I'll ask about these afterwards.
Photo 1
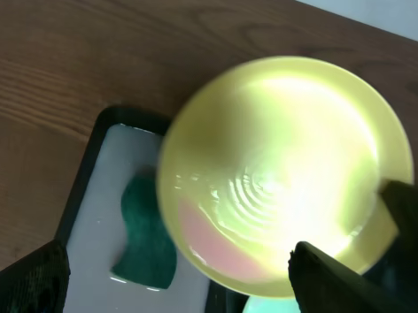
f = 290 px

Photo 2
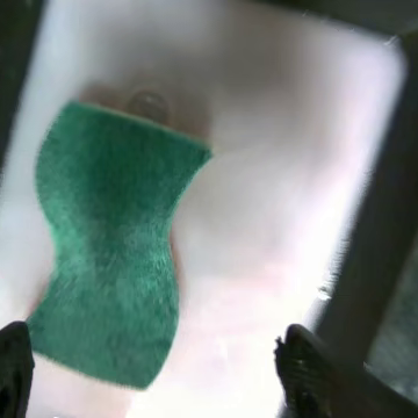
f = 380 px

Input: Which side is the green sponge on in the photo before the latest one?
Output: left
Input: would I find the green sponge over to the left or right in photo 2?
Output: left
